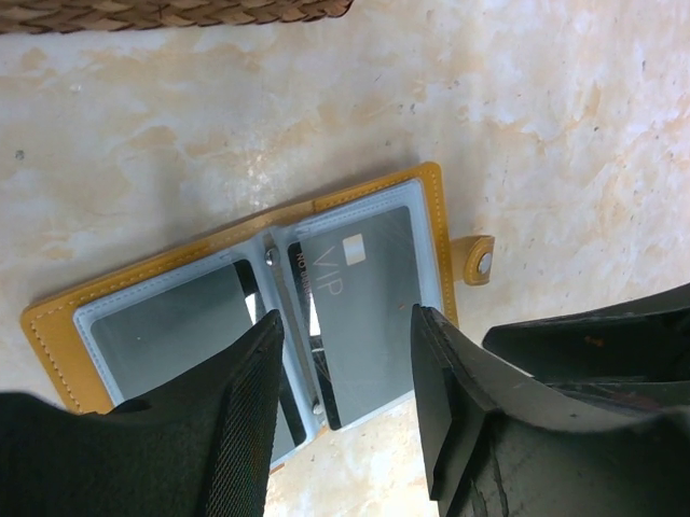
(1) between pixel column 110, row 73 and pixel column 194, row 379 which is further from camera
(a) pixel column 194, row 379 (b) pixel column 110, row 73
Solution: b
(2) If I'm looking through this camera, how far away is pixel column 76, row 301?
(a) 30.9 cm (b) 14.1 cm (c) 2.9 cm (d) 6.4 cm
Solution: b
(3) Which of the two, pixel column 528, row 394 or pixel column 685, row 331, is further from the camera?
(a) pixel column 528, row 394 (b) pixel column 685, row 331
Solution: b
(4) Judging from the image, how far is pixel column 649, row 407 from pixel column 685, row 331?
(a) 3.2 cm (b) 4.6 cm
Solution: b
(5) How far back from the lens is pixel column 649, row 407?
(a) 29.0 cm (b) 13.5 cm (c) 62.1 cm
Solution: b
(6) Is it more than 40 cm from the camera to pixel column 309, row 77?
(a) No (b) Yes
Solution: a
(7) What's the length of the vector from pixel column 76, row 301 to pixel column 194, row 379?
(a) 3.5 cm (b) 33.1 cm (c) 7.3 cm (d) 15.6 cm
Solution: c
